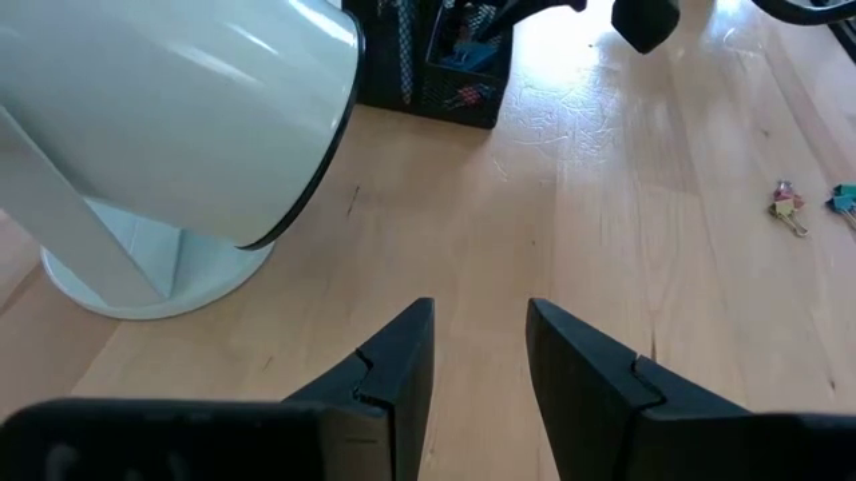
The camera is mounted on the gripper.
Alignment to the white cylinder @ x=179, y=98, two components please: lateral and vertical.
Just 8.1 centimeters left and 5.3 centimeters up.
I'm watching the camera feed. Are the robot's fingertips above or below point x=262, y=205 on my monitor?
In the photo, the robot's fingertips are below point x=262, y=205.
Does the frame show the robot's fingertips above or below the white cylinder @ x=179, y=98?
The robot's fingertips appear below the white cylinder @ x=179, y=98 in the frame.
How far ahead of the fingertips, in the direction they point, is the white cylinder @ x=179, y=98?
3.0 centimeters.
